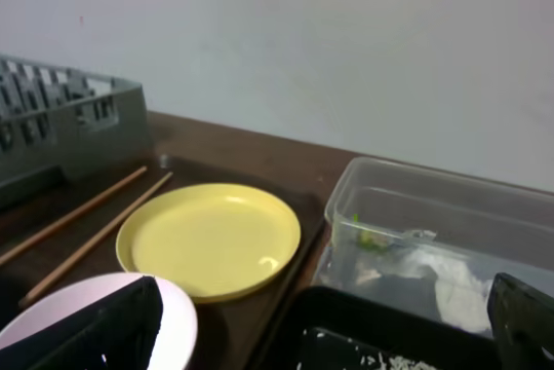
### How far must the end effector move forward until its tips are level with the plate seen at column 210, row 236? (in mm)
239 mm

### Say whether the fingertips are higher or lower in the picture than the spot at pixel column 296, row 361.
higher

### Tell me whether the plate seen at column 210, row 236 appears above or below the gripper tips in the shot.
above

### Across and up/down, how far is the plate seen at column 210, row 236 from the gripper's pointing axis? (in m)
left: 0.121 m; down: 0.136 m

